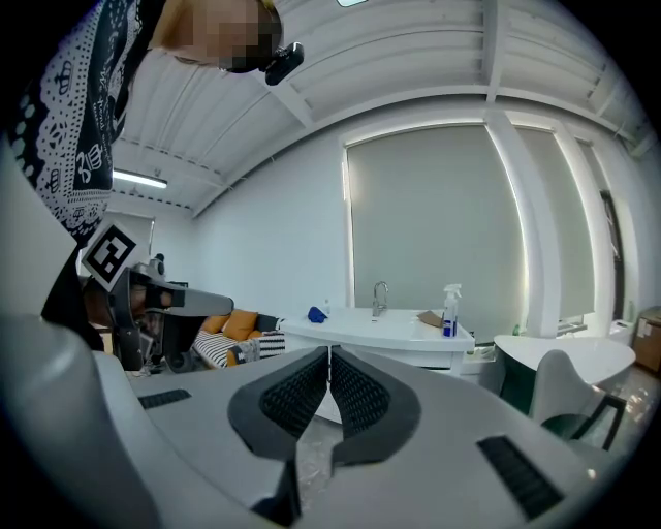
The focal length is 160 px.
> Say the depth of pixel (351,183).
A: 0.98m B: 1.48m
B
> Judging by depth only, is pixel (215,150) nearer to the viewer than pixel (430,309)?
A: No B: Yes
A
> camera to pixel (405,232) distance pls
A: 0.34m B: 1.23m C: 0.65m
B
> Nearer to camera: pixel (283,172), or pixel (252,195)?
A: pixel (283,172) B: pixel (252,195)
A
